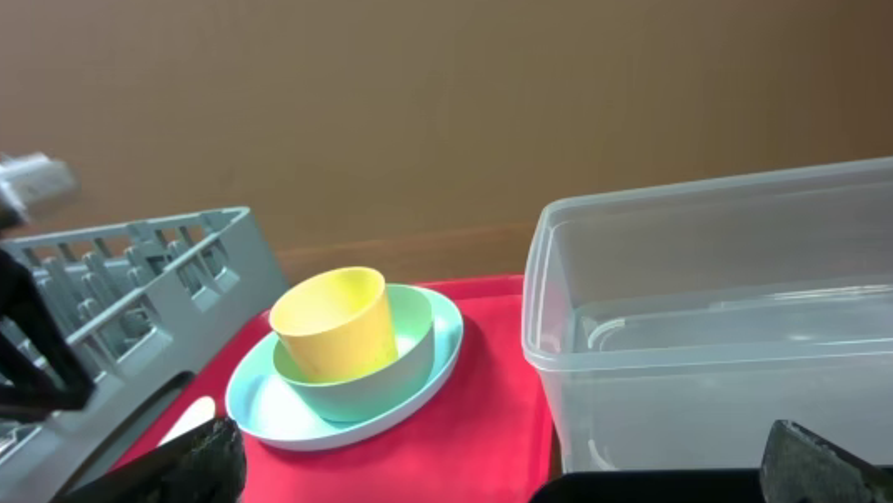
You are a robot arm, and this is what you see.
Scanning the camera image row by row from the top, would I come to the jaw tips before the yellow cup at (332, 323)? No.
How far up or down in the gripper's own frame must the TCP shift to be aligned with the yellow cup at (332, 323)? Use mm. 119 millimeters down.
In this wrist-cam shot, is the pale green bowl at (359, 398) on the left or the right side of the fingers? Left.
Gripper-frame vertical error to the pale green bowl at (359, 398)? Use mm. 162 millimeters down.
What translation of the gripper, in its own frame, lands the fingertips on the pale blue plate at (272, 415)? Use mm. 168 millimeters left / 202 millimeters down / 230 millimeters forward.
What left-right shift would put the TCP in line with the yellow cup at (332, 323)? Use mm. 112 millimeters left.
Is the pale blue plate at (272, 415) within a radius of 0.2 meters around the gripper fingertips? No.
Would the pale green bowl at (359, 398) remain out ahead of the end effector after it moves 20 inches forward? No.
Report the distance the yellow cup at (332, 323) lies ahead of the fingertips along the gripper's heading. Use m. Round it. 0.22 meters.
